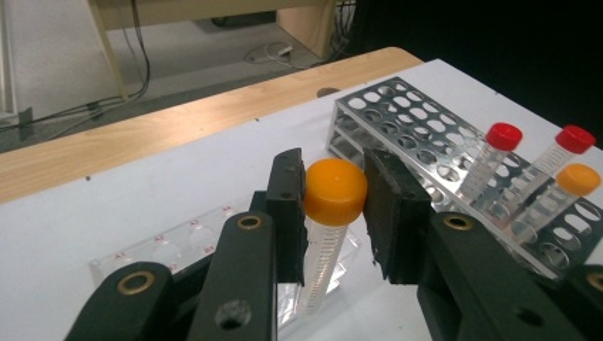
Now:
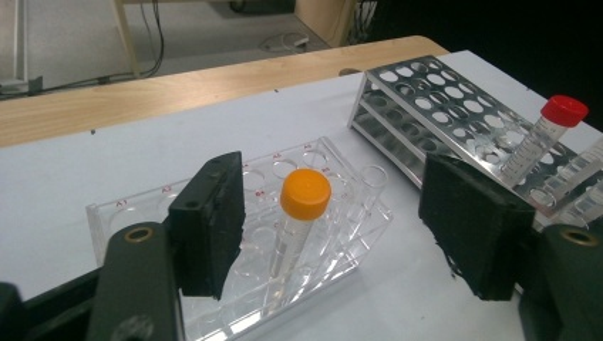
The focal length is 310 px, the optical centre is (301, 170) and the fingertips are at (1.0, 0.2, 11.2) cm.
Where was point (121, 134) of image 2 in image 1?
[115, 178]
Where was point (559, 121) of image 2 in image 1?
[501, 146]
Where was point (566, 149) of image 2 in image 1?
[521, 160]
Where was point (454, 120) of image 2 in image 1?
[418, 141]
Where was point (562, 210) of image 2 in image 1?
[514, 221]
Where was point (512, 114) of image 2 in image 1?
[473, 129]
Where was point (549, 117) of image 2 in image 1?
[492, 143]
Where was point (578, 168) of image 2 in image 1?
[530, 177]
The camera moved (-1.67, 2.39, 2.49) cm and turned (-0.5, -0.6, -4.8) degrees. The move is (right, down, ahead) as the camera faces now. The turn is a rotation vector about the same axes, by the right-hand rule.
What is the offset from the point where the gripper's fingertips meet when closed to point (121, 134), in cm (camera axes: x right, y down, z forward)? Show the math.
Match in image 1: (115, 178)
Lens distortion: small
Without the rotation = (115, 178) rotated by (0.5, 0.6, 4.8) degrees = (119, 160)
Disparity in y = 160 - 134 = 26 px
Pixels from centre = 160 - 170 = -10 px
Depth = (focal length · move down - pixels from centre · move ahead) / disparity = (310 · 2.39 - (-10) · 2.49) / 26 = (740.9 - (-24.9)) / 26 = 765.8 / 26 = 29.5 cm
Right of the camera ≈ -17.3 cm
Down from the camera ≈ -3.5 cm
From the fingertips = (right, down, depth) - fingertips = (-17.3, -3.5, 29.5) - (1.0, 0.2, 11.2) = (-18.3, -3.7, 18.3) cm
Between the fingers? no
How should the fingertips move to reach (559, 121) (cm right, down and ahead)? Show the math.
Match in image 1: (501, 146)
Lens distortion: small
Without the rotation = (501, 146) rotated by (0.5, 0.6, 4.8) degrees = (507, 160)
Disparity in x = 507 - 559 = -52 px
Pixels from centre = 507 - 301 = 206 px
Depth = (focal length · move right - pixels from centre · move ahead) / disparity = (310 · (-1.67) - 206 · 2.49) / (-52) = (-517.7 - 512.94) / (-52) = -1030.64 / (-52) = 19.8 cm
Right of the camera ≈ 16.7 cm
Down from the camera ≈ -3.2 cm
From the fingertips = (right, down, depth) - fingertips = (16.7, -3.2, 19.8) - (1.0, 0.2, 11.2) = (15.7, -3.4, 8.6) cm
Between the fingers? no
